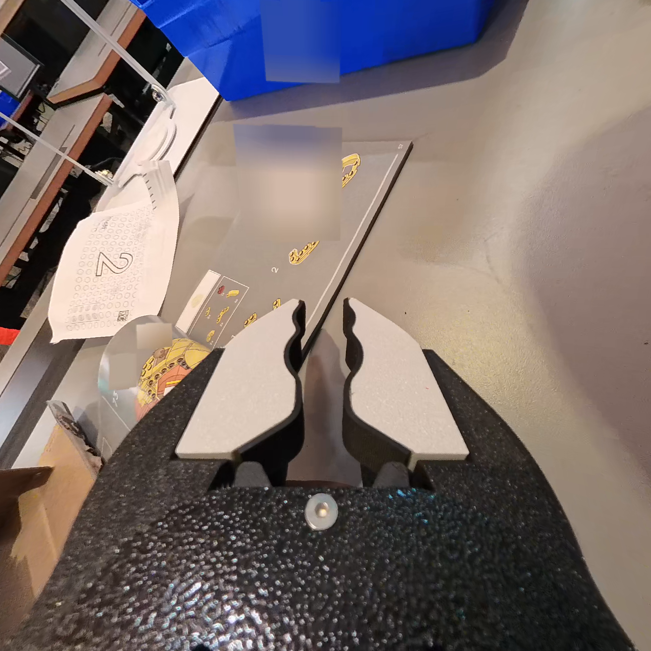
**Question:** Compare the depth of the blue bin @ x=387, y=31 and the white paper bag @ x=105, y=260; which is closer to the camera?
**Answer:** the blue bin

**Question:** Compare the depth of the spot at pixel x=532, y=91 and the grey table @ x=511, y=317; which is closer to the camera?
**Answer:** the grey table @ x=511, y=317

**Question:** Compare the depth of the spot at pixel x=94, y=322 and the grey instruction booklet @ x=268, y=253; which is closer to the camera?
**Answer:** the grey instruction booklet @ x=268, y=253

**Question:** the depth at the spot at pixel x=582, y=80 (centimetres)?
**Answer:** approx. 14.0 centimetres

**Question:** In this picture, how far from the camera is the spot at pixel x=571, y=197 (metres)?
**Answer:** approx. 0.126 metres

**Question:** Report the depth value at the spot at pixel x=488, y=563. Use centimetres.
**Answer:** approx. 4.3 centimetres

